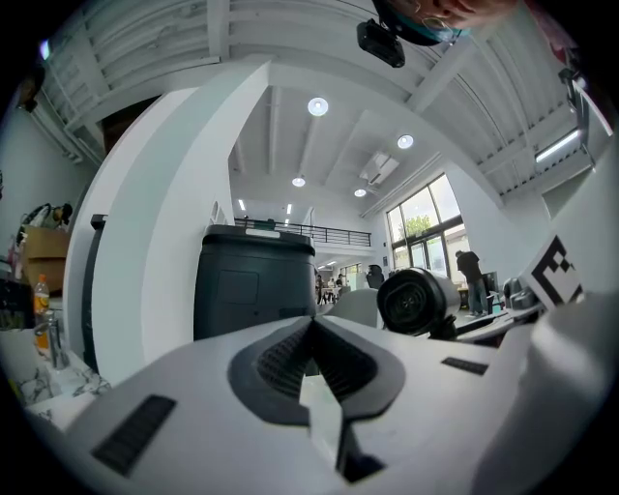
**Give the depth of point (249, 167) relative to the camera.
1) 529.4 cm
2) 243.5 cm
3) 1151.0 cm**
1

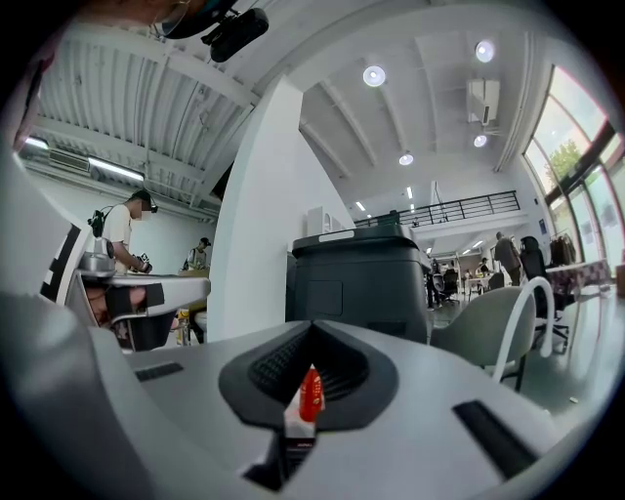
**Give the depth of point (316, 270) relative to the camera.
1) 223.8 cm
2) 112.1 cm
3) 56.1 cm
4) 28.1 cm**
3

